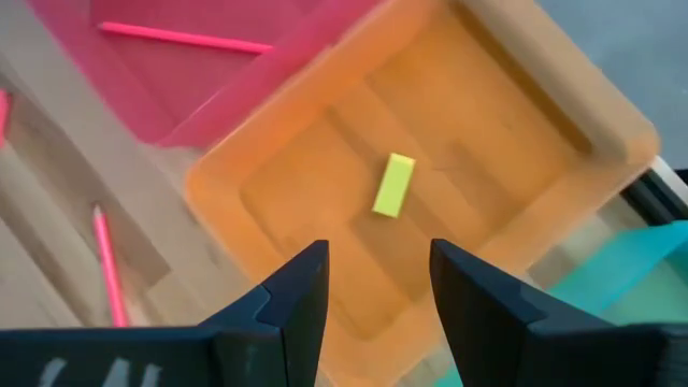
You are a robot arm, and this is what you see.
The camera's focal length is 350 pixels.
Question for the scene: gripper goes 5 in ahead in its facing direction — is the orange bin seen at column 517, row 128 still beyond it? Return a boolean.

True

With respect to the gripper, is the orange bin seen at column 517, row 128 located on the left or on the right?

Right.

